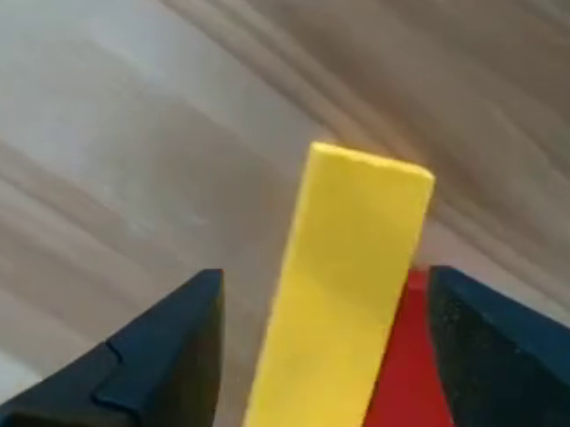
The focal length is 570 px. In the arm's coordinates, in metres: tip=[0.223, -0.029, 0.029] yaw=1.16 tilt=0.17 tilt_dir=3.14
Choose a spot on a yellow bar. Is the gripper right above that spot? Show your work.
Yellow bar: at (342, 289)
Going straight down, the gripper lands at: (330, 241)
Gap right in the image ≈ 0.003 m
Gap up in the image ≈ -0.013 m
Image right, in the arm's axes = (cos(yaw), sin(yaw)) = (cos(1.16), sin(1.16)) = (0.399, 0.917)
Image up, in the arm's axes = (-sin(yaw), cos(yaw)) = (-0.917, 0.399)
Move = gap right × image right + gap up × image up = 0.003 × (0.399, 0.917) + (-0.013) × (-0.917, 0.399) = (0.013, -0.002) m
New position = tip + move = (0.223, -0.029) + (0.013, -0.002) = (0.236, -0.031) m
Distance to move = √(0.013² + (-0.002)²) = 0.013 m
Lined up (within 0.02 m)? 0.013 < 0.02, so yes
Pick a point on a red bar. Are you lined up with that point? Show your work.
Red bar: at (409, 403)
Going straight down, the gripper lands at: (330, 241)
Gap right in the image ≈ 0.021 m
Gap up in the image ≈ -0.044 m
Image right, in the arm's axes = (cos(yaw), sin(yaw)) = (cos(1.16), sin(1.16)) = (0.399, 0.917)
Image up, in the arm's axes = (-sin(yaw), cos(yaw)) = (-0.917, 0.399)
Move = gap right × image right + gap up × image up = 0.021 × (0.399, 0.917) + (-0.044) × (-0.917, 0.399) = (0.049, 0.002) m
New position = tip + move = (0.223, -0.029) + (0.049, 0.002) = (0.272, -0.027) m
Distance to move = √(0.049² + 0.002²) = 0.049 m
Lined up (within 0.02 m)? 0.049 ≥ 0.02, so no
